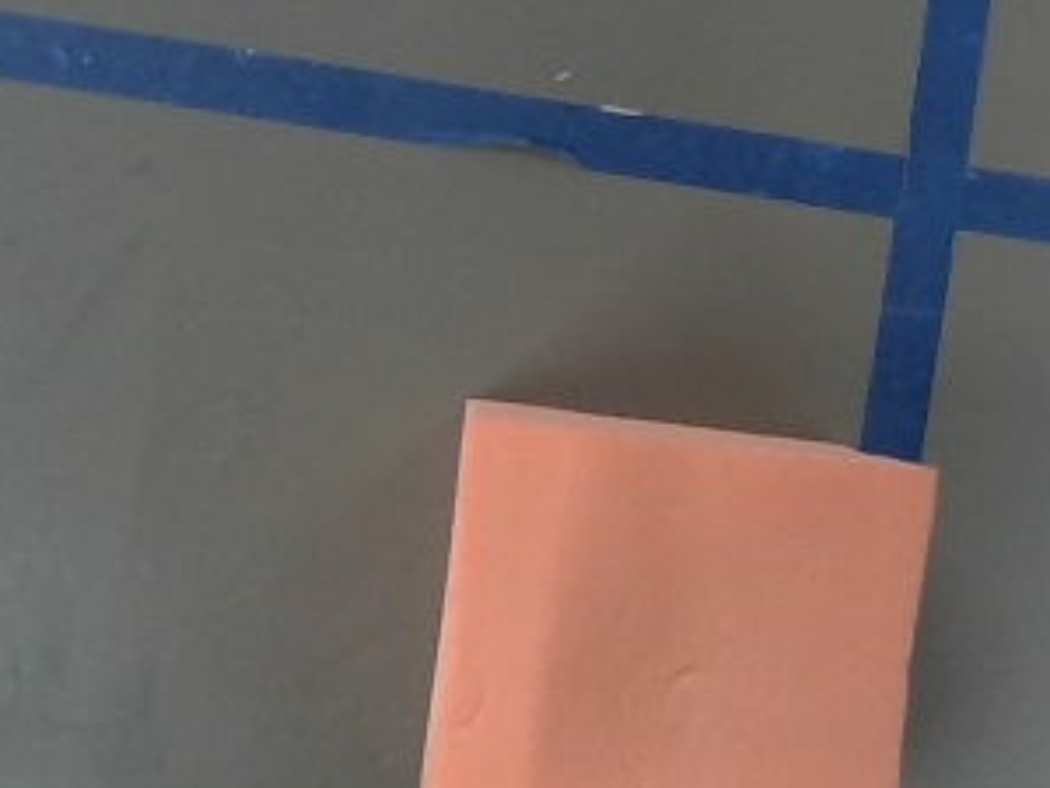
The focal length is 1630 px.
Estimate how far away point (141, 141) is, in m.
0.246
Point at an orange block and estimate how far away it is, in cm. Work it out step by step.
Position in the image: (677, 632)
Endpoints: (439, 668), (902, 719)
Apparent span = sqrt((902 - 439)^2 + (719 - 668)^2) = 466 px
Actual span ≈ 5.6 cm
Depth = focal length * actual span / apparent span = 1630 * 5.6 / 466 = 19.6 cm
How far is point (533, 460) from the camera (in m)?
0.192
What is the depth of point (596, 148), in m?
0.249
